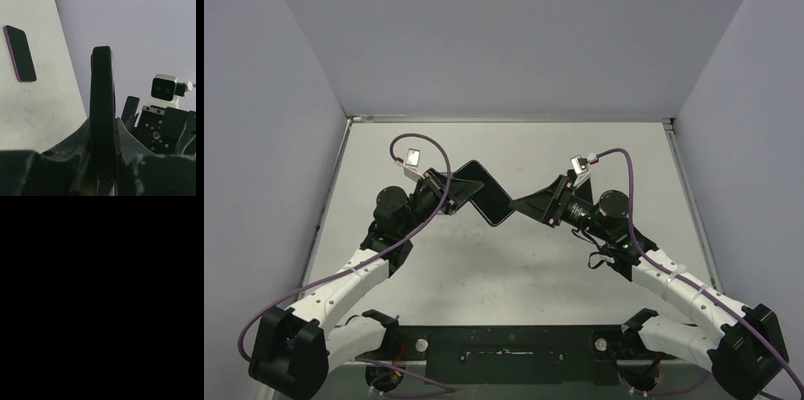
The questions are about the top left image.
The estimated depth of the dark slab at (20, 53) from the camera is 467 mm.
The estimated length of the dark slab at (20, 53) is 149 mm.
